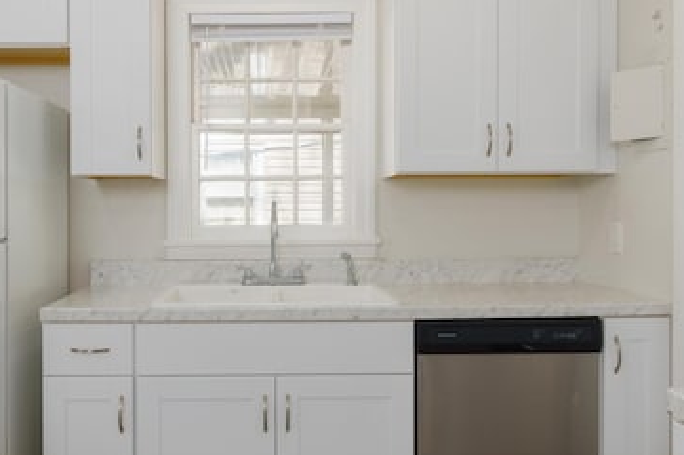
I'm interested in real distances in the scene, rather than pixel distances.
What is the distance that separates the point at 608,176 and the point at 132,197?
2016mm

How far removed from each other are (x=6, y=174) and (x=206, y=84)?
108 cm

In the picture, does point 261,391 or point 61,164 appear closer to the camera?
point 261,391

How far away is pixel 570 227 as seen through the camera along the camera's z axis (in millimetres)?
3114

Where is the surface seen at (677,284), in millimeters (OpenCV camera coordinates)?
(1115, 191, 2371)

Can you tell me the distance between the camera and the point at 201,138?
2.95 meters

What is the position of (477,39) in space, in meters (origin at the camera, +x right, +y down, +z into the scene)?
(0.53, -0.75, 2.69)

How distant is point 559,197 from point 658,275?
69cm

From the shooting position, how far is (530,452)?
2389 millimetres

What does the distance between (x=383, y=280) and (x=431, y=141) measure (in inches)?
26.5

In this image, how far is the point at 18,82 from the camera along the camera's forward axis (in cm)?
279

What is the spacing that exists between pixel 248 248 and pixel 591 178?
4.97 feet

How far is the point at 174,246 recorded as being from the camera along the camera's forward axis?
9.43ft

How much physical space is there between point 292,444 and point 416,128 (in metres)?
1.29

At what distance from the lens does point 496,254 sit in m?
3.08

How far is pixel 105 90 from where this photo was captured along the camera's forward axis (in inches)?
99.5

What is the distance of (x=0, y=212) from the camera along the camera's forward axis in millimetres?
2095

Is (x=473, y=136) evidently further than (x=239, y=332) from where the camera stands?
Yes

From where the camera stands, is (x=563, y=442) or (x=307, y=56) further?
(x=307, y=56)

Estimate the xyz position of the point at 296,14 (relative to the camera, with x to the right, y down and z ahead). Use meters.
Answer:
(-0.21, -0.94, 2.90)

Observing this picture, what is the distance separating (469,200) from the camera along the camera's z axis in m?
3.07
